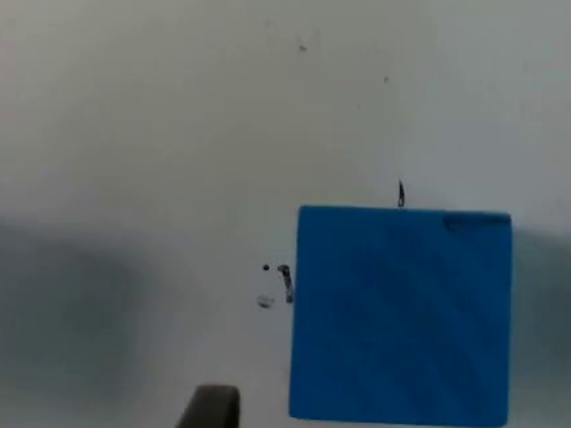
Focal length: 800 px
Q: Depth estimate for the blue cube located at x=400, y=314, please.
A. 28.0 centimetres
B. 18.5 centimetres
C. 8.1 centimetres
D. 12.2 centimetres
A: B. 18.5 centimetres
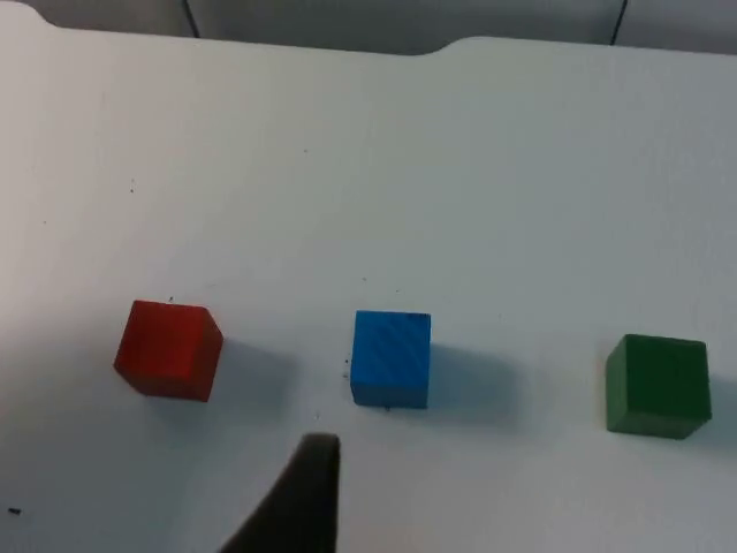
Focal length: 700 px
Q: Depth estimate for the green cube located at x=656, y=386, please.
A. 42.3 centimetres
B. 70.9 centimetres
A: A. 42.3 centimetres
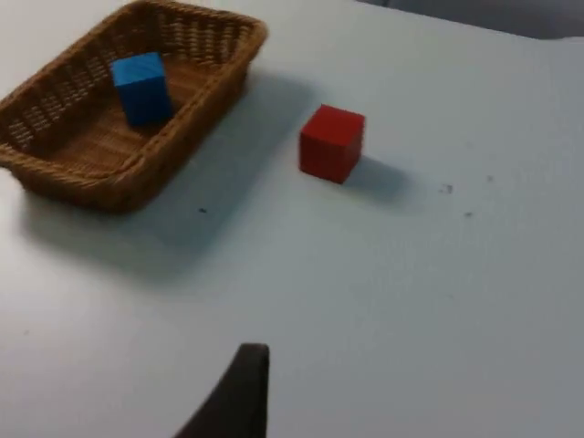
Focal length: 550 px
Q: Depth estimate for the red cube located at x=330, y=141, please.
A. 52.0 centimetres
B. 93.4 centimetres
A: A. 52.0 centimetres
